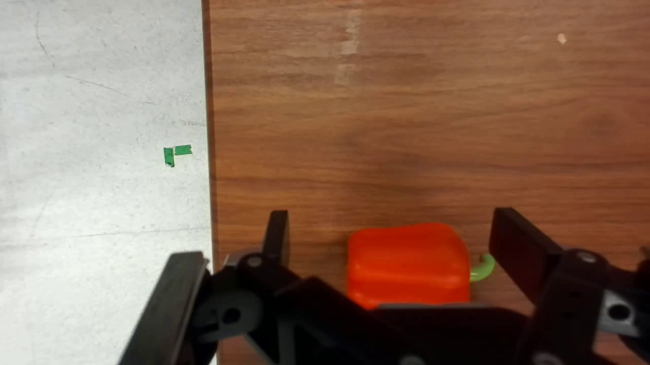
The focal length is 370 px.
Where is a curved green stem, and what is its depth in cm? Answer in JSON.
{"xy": [483, 268], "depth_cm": 20.4}
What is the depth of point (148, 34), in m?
0.892
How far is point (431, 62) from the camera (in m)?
0.200
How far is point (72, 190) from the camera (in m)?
0.923
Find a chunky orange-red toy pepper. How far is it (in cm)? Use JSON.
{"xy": [408, 263], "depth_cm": 16.9}
